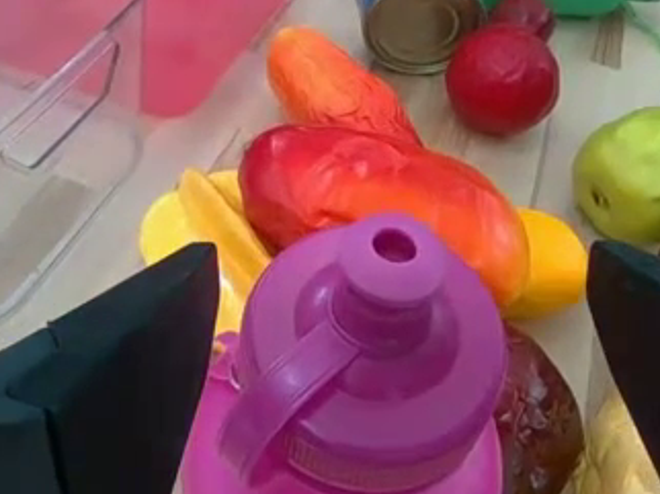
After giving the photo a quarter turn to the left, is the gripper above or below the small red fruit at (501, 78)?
below
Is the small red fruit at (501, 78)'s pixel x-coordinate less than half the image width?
no
